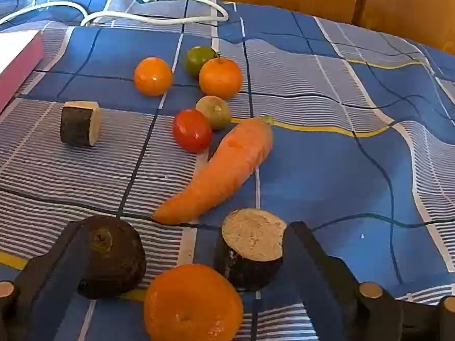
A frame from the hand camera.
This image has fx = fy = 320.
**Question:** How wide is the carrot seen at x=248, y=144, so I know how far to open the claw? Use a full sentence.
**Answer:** For the carrot seen at x=248, y=144, the width is 2.4cm.

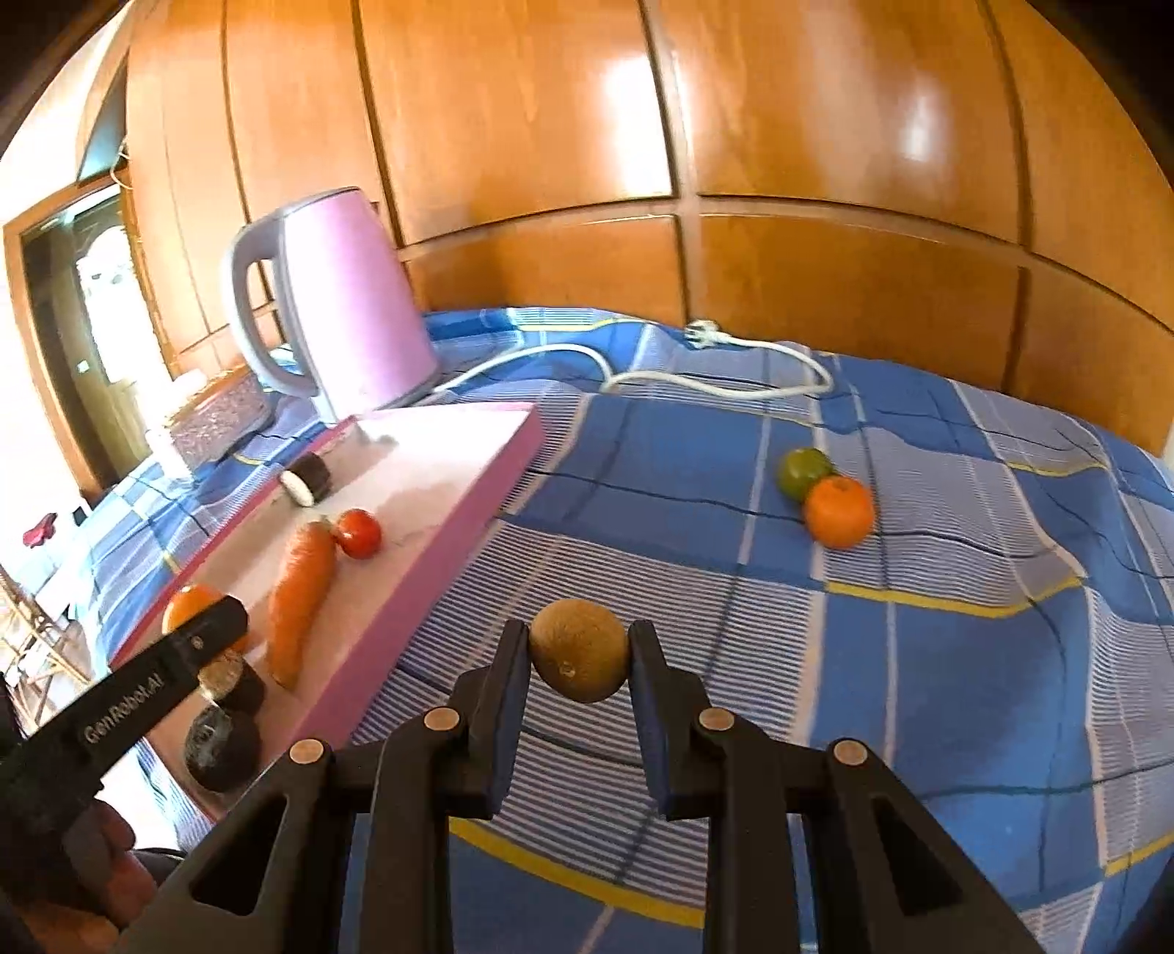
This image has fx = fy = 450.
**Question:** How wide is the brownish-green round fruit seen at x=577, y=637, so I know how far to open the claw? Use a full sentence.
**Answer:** For the brownish-green round fruit seen at x=577, y=637, the width is 2.5cm.

